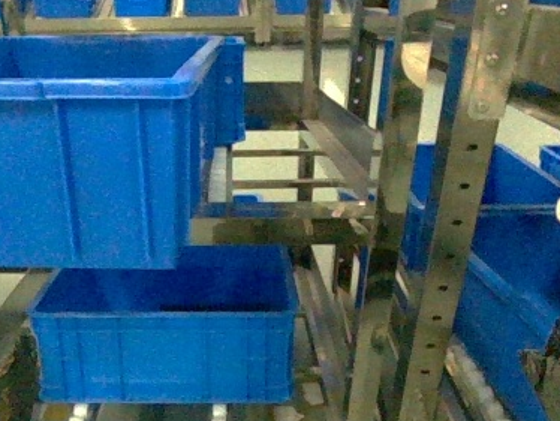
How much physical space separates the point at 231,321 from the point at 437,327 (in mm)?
302

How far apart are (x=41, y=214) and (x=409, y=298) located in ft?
1.68

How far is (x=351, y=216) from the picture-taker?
705 millimetres

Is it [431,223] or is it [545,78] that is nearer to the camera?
[545,78]

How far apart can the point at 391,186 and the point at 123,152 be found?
32.0 cm

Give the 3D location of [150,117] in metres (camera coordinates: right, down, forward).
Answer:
(-0.103, -0.074, 0.480)

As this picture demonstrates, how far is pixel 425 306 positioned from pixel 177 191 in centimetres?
42.8

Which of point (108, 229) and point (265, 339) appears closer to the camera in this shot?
point (108, 229)

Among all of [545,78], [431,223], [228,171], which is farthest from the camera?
[228,171]

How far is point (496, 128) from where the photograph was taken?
0.68 m

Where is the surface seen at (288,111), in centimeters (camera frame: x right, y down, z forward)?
(1.8, -21.5, 132.4)

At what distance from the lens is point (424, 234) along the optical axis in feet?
2.52

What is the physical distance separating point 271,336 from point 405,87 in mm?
465

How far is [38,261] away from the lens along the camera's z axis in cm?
52.5

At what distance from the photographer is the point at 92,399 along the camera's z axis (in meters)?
0.96

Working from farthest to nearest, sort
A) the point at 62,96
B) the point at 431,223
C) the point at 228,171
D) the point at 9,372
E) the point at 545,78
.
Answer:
the point at 228,171 > the point at 431,223 > the point at 545,78 > the point at 62,96 > the point at 9,372

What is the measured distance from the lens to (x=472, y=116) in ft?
2.19

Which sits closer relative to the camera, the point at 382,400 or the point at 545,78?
the point at 545,78

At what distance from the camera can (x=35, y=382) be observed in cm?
9.7

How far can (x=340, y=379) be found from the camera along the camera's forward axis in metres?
1.09

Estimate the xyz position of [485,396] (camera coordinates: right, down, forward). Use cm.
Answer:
(30.8, 27.9, 92.5)

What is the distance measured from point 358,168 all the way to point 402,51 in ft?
1.04

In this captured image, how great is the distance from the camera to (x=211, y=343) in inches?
36.71
